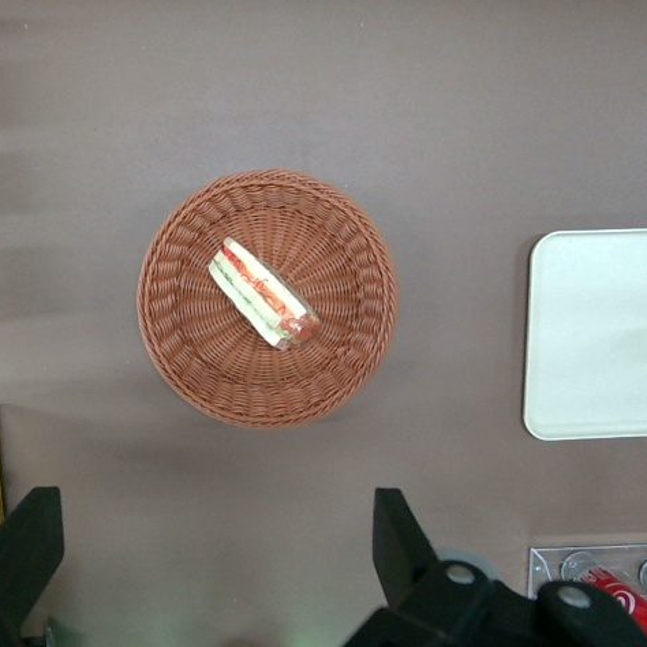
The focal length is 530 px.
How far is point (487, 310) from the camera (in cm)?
63.1
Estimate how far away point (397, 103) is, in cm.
59.1
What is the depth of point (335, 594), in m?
0.683
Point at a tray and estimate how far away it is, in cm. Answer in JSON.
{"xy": [593, 335], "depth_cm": 63.4}
